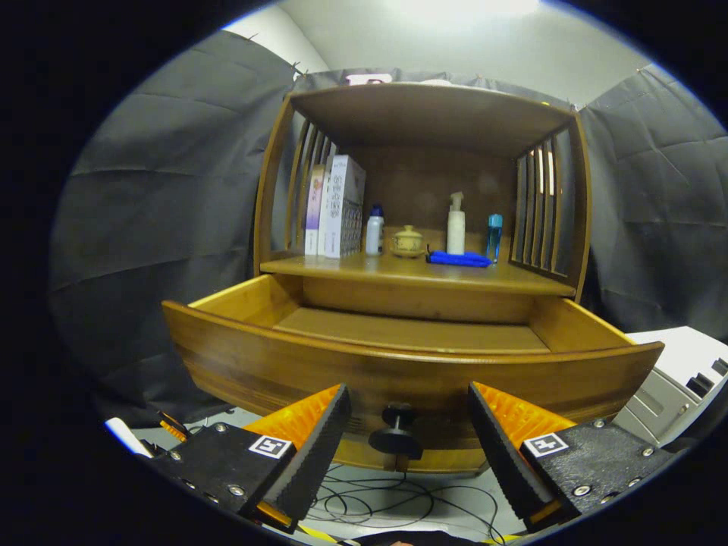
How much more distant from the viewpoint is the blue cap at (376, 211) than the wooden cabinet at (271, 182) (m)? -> 0.180 m
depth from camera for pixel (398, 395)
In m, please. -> 0.148 m
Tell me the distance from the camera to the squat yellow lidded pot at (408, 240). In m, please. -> 0.558 m
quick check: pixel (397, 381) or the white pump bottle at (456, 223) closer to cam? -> pixel (397, 381)
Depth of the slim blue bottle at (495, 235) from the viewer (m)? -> 0.537 m
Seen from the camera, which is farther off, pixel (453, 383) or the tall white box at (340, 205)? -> the tall white box at (340, 205)
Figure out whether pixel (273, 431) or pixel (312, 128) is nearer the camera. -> pixel (273, 431)
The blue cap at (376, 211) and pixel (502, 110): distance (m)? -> 0.385 m
